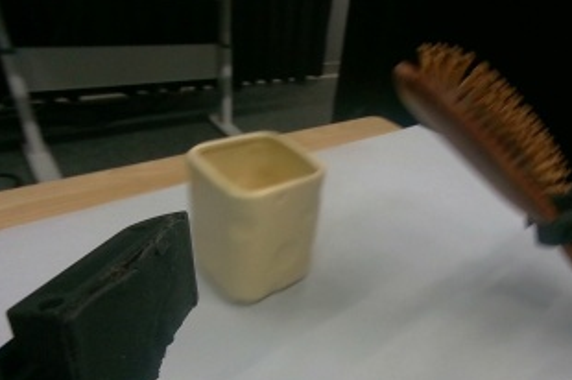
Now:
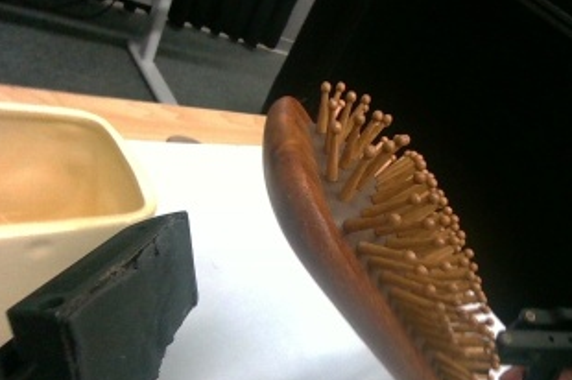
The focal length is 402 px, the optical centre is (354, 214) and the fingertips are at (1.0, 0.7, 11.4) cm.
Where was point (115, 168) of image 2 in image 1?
[289, 159]
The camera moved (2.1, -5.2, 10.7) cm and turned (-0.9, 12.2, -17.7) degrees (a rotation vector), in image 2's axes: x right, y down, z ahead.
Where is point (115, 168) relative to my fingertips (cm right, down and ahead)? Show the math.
Same point in image 1: (289, 159)
Lens distortion: small
Without the rotation = (289, 159) rotated by (0.9, -12.2, 17.7) degrees = (220, 118)
Disparity in x = 220 - 115 = 105 px
Pixels from centre = 220 - 354 = -134 px
Depth = (focal length × move right - pixels from centre × move ahead) / disparity = (402 × 2.1 - (-134) × 10.7) / 105 = (844.2 - (-1433.8)) / 105 = 2278 / 105 = 21.7 cm
Right of the camera ≈ -13.1 cm
Down from the camera ≈ -2.5 cm
From the fingertips = (right, down, depth) - fingertips = (-13.1, -2.5, 21.7) - (1.0, 0.7, 11.4) = (-14.1, -3.2, 10.3) cm
Between the fingers? no
